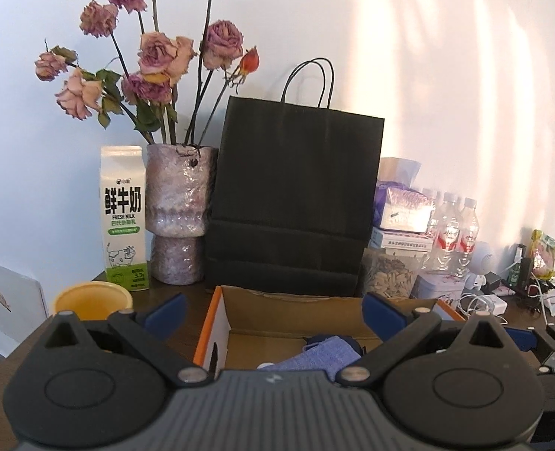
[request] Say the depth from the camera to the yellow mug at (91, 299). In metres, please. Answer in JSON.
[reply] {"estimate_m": 0.268}
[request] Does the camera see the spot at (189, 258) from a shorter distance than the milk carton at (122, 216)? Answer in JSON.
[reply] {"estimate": false}
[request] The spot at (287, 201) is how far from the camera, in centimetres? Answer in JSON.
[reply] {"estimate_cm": 43.5}
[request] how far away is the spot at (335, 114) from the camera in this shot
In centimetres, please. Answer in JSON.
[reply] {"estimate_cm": 40.7}
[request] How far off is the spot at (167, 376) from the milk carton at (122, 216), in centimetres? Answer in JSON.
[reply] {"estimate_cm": 38.5}
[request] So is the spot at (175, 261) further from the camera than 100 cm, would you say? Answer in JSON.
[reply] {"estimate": false}
